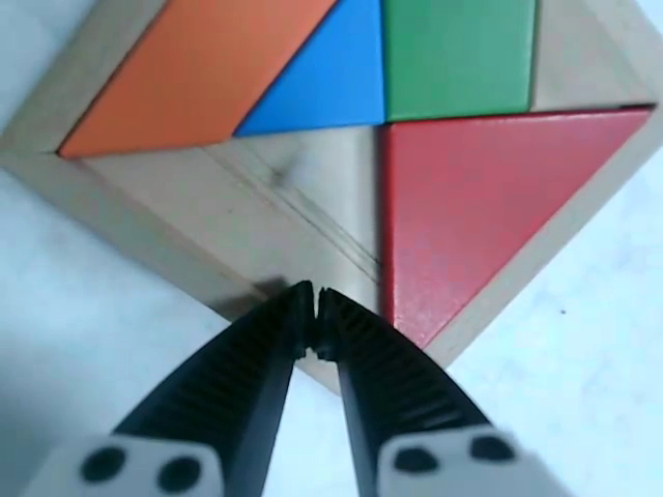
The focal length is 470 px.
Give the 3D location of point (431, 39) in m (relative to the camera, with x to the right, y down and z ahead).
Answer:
(0.024, -0.055, 0.123)

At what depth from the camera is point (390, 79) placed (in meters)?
0.124

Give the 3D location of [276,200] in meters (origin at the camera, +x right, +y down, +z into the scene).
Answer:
(-0.018, -0.014, 0.131)

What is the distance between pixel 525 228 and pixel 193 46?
0.105m

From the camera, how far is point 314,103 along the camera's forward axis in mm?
122

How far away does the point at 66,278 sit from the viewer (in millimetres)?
127

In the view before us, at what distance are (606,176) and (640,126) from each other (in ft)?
0.056

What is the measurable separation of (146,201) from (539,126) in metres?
0.111

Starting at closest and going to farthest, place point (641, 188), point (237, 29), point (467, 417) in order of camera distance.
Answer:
point (467, 417) < point (237, 29) < point (641, 188)

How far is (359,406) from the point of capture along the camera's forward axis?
8.8 cm

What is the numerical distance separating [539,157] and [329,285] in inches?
2.84

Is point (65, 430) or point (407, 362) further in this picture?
point (65, 430)

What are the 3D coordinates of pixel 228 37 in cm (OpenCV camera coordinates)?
(-2.7, -5.2, 11.5)

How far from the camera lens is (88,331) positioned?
0.431ft

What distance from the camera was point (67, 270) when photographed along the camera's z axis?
0.126 meters

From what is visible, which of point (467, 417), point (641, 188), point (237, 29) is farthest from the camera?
point (641, 188)

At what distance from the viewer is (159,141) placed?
0.118 metres

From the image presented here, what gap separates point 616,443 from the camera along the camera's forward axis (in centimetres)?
17.5

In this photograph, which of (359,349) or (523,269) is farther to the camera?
(523,269)

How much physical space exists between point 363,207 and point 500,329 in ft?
0.206

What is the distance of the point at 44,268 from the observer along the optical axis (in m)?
0.125

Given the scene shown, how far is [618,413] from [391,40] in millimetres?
153
